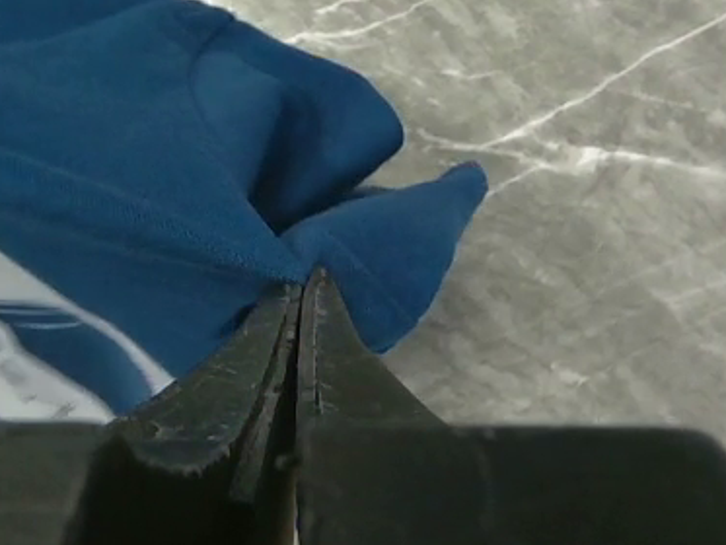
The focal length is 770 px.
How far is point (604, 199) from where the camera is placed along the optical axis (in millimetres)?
369

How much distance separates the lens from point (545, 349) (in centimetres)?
36.9

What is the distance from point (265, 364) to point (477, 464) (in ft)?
0.219

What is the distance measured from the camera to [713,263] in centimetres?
37.0

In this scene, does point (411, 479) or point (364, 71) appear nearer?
point (411, 479)

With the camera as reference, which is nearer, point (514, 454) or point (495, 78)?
point (514, 454)

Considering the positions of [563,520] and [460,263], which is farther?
[460,263]

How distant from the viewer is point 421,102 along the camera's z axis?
36.7 centimetres

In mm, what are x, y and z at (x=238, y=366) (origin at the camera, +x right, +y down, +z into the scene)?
(-16, 12, 97)

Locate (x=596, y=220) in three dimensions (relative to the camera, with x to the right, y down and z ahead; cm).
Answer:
(11.1, -2.5, 36.9)

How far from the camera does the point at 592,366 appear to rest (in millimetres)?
370

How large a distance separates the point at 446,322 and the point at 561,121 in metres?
0.111

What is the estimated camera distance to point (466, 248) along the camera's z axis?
1.207 feet

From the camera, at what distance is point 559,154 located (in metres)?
0.368

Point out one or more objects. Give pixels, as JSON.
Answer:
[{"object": "cloth", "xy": [26, 119]}]

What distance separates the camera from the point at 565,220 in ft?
1.210

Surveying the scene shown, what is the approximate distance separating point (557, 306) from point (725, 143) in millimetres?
114

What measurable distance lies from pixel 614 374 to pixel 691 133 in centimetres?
12.2
